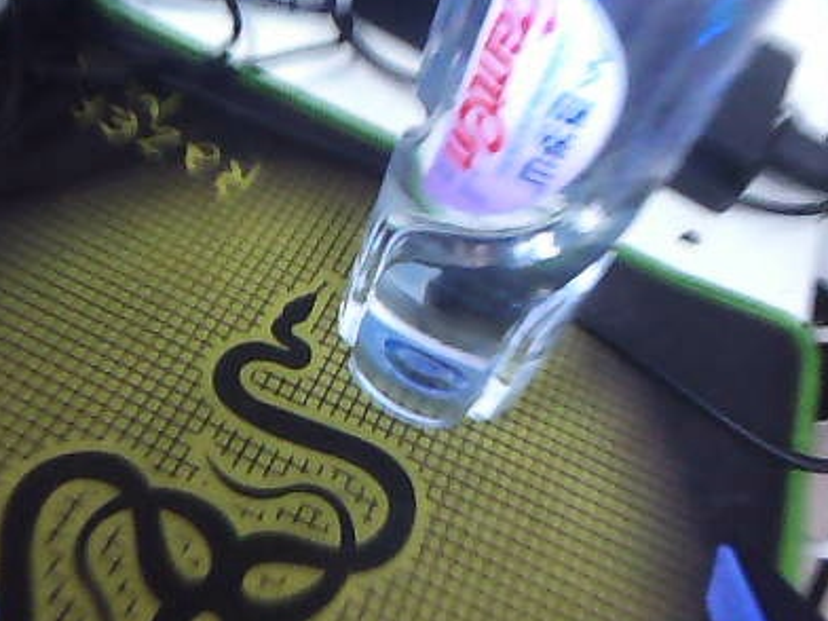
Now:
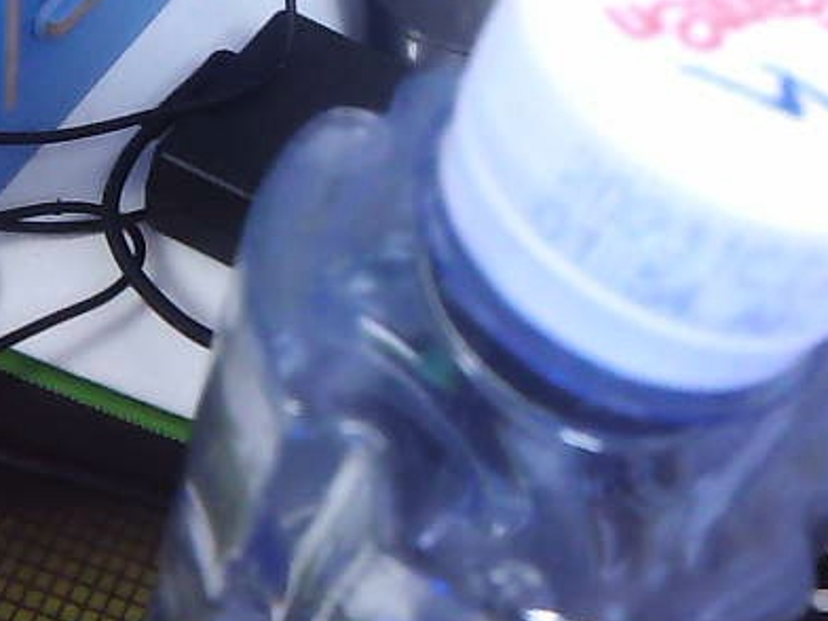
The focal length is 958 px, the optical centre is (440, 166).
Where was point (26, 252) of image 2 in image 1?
[274, 19]
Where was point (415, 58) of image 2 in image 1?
out of view
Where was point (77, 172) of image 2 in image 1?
out of view
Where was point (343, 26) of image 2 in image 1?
out of view
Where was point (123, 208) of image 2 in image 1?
out of view
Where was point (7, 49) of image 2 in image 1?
out of view
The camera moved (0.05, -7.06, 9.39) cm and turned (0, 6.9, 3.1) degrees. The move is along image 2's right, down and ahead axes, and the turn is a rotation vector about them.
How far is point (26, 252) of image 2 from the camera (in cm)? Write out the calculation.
Same point in image 1: (274, 19)
Lens distortion: small
Without the rotation = (274, 19) rotated by (0, -6.9, -3.1) degrees = (144, 27)
Shift in y = 27 − 252 = -225 px
Pixels from centre = 27 − 166 = -139 px
Depth = (focal length × move down − pixels from centre × move ahead) / shift = (958 × (-7.06) − (-139) × 9.39) / (-225) = (-6763.48 − (-1305.21)) / (-225) = -5458.27 / (-225) = 24.3 cm
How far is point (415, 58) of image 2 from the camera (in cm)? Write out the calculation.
Same point in image 1: out of view, so can't triangulate
Depth by eye ≈ 30.9 cm
